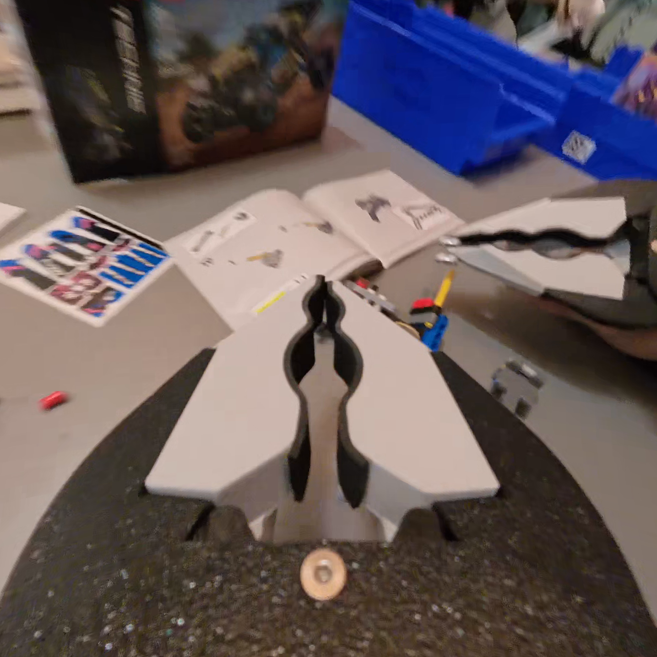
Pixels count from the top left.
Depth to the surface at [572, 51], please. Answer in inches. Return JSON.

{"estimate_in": 126.5}

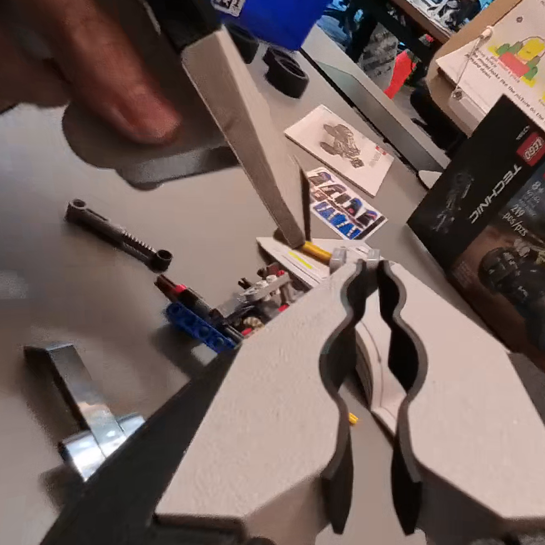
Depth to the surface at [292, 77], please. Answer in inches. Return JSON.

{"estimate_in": 20.0}

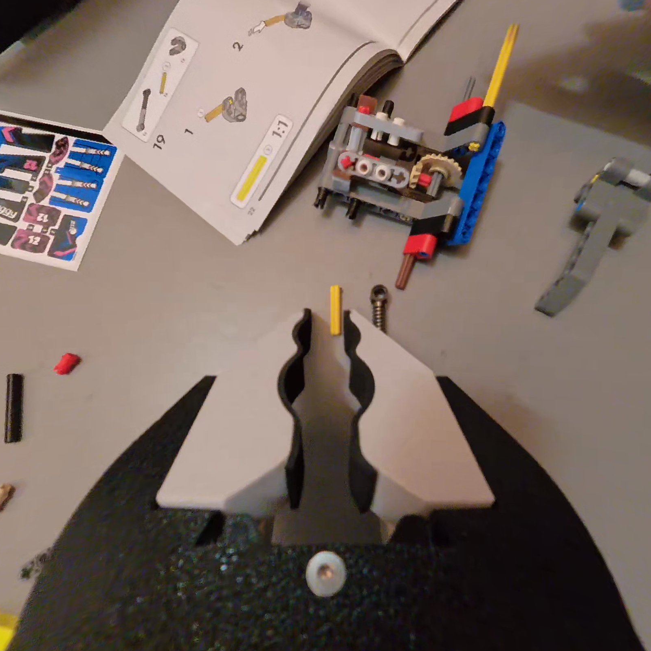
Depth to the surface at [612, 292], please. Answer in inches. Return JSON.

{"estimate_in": 5.9}

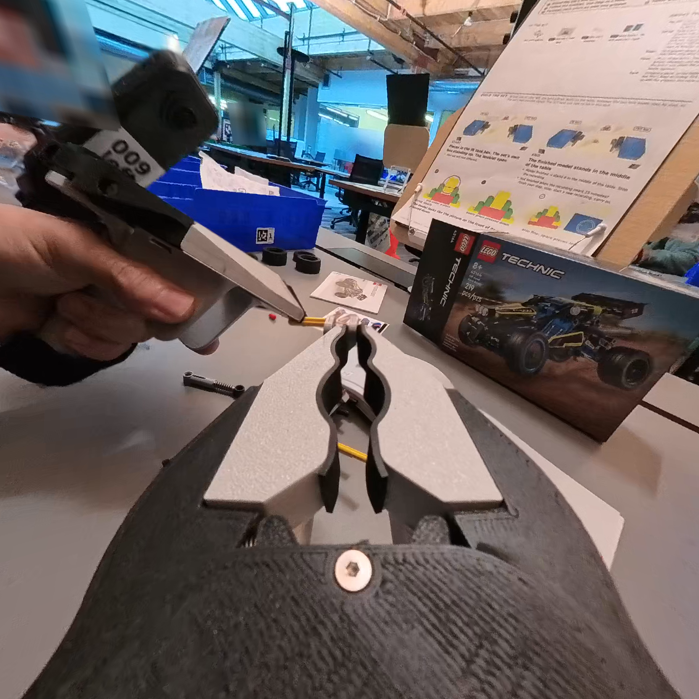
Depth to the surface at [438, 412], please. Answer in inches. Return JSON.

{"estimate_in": 3.3}

